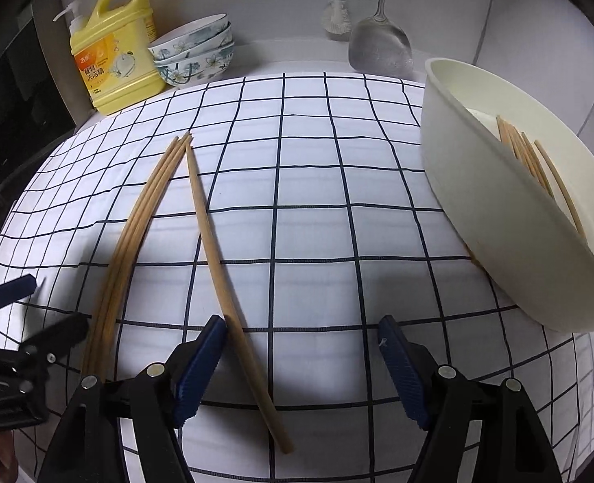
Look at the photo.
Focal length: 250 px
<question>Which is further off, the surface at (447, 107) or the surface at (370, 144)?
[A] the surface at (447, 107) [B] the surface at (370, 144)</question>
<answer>[B]</answer>
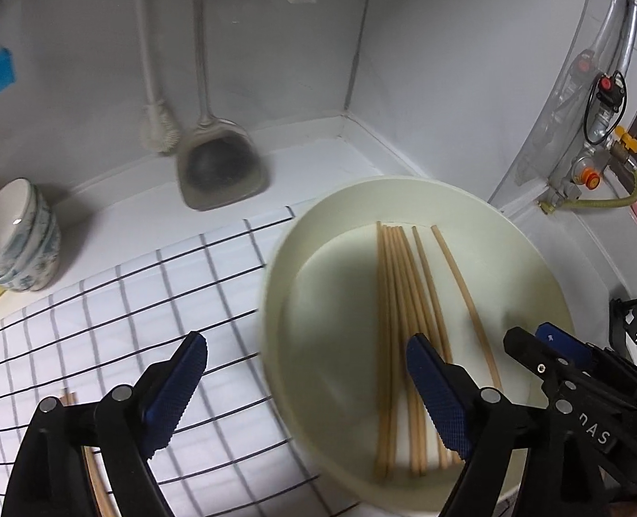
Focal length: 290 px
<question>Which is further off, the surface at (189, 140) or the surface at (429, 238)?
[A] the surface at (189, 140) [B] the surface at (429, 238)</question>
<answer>[B]</answer>
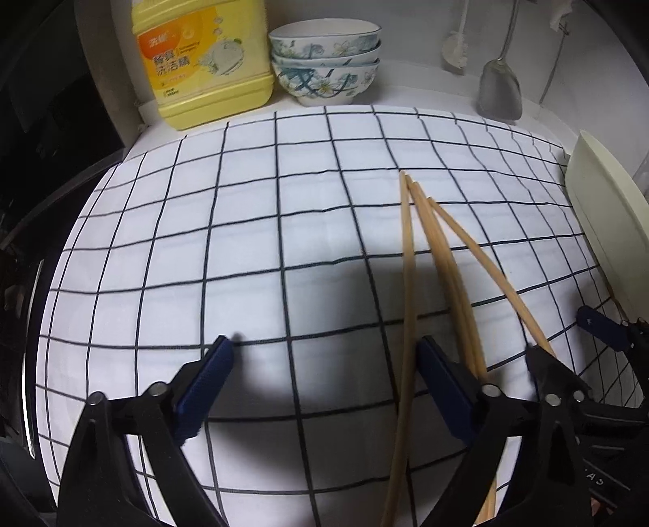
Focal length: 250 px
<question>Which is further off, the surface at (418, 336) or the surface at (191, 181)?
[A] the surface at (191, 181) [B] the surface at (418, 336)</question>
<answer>[A]</answer>
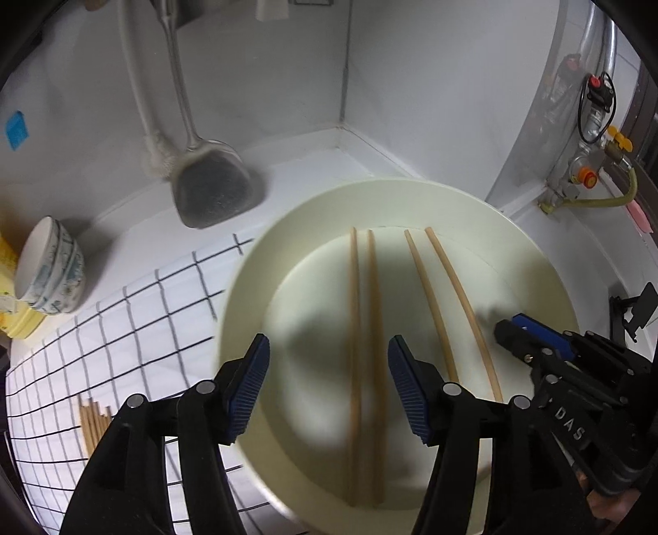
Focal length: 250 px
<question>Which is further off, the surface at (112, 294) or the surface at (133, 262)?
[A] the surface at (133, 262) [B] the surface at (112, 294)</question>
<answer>[A]</answer>
